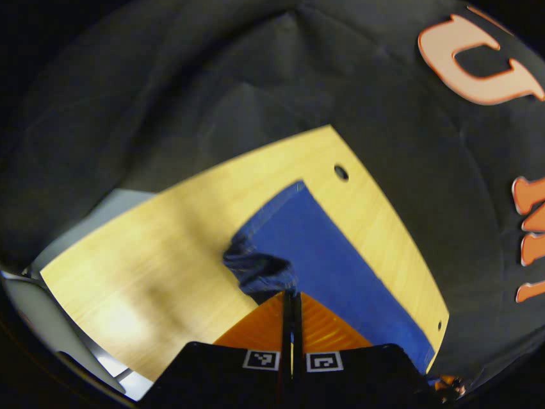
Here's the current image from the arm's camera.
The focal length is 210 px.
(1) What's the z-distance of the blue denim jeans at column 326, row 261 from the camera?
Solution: ~36.7 cm
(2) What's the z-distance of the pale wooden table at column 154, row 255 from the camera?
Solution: ~22.6 cm
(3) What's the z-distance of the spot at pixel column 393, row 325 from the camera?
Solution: ~36.8 cm
